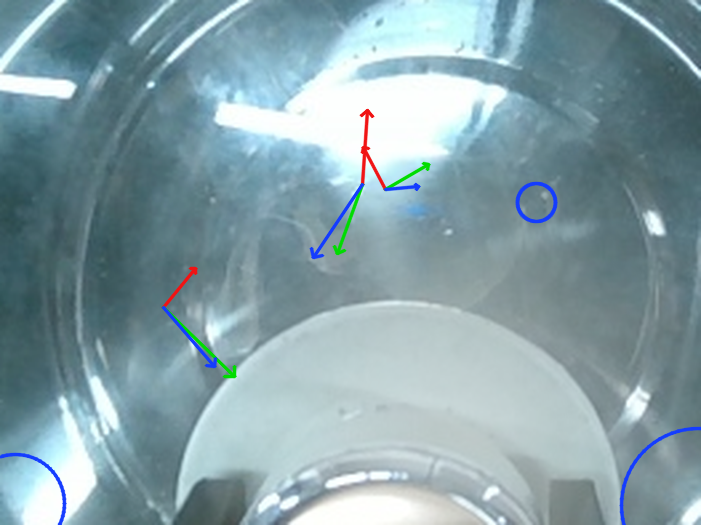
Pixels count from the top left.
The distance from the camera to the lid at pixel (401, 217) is 7.8 in.
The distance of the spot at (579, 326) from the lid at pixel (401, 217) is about 1.6 in.
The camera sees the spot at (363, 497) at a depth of 5.7 in.
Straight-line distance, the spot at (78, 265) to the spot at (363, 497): 3.5 in.
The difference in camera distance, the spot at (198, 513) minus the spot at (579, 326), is -1.8 in.
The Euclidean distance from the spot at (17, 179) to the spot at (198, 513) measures 3.2 in.
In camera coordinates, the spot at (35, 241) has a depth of 8.1 in.
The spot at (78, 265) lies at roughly 8.2 in from the camera.
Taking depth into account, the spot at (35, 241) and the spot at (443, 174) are 3.1 in apart.
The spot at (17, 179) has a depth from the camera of 8.0 in.
